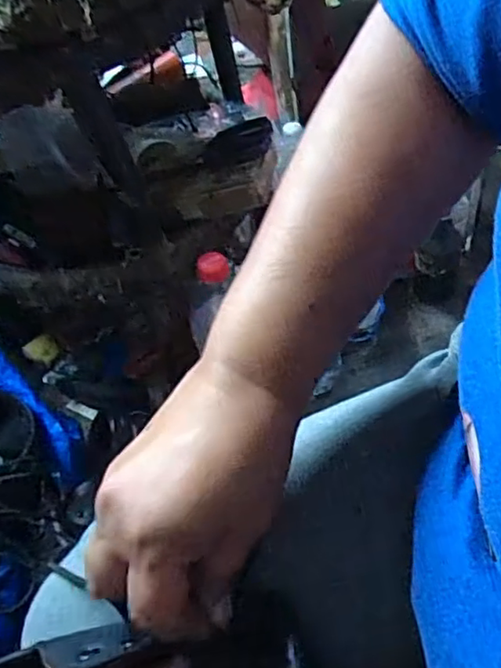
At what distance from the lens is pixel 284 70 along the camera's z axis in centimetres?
106.9

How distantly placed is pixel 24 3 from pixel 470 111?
352 mm

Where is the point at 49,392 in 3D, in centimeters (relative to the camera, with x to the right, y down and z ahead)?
(-27.1, 7.7, 89.6)

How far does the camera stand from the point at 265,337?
269 millimetres

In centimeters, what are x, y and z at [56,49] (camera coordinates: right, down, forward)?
(-14.3, -21.8, 47.4)

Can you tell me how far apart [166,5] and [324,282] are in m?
0.370

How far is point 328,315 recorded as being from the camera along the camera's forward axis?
274 millimetres

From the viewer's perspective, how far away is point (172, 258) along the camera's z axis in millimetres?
675

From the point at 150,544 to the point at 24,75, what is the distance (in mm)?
386

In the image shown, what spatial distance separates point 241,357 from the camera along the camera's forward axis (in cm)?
27.1

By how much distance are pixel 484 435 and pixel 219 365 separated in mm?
121

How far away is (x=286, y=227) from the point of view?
27.7 cm

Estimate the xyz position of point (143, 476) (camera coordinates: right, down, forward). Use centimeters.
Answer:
(-4.3, 5.9, 26.6)

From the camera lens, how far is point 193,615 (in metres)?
0.281

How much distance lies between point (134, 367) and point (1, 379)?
161 millimetres

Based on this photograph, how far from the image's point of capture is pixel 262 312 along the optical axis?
10.61 inches

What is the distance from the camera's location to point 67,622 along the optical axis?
1.060 feet
